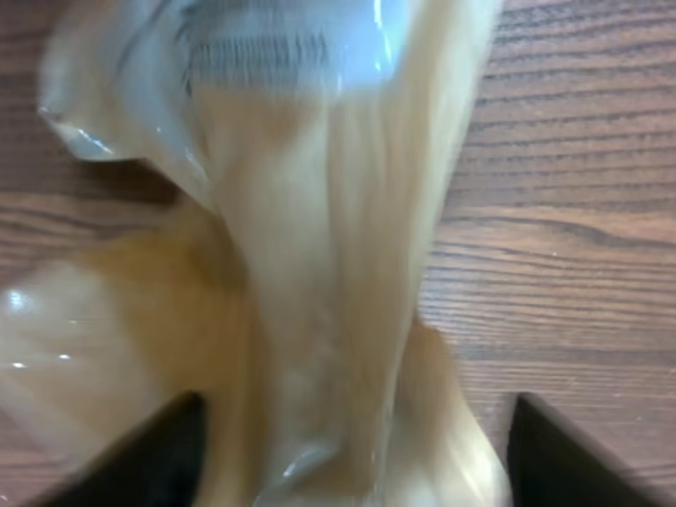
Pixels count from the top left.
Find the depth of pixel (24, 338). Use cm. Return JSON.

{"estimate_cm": 20.4}

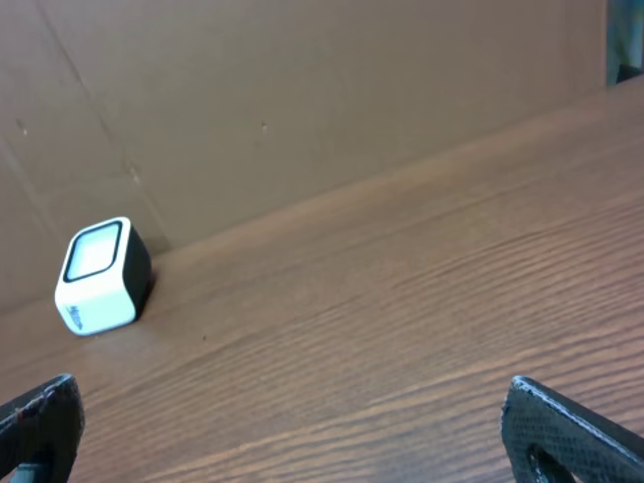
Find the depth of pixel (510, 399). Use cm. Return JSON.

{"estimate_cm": 9.5}

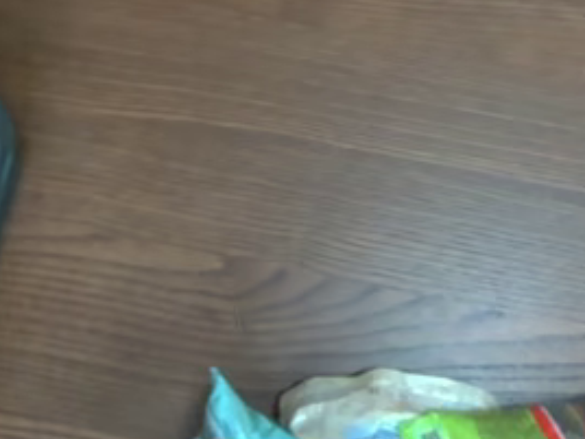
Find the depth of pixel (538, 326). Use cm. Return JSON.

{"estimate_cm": 45.4}

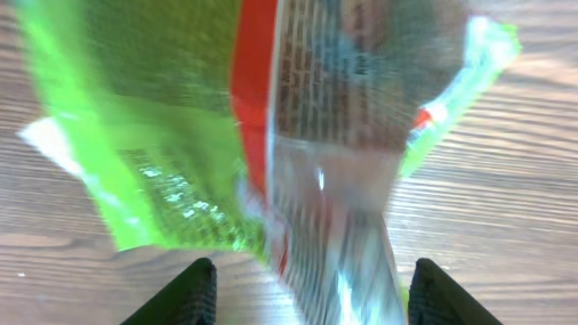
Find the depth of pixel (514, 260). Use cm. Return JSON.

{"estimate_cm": 25.2}

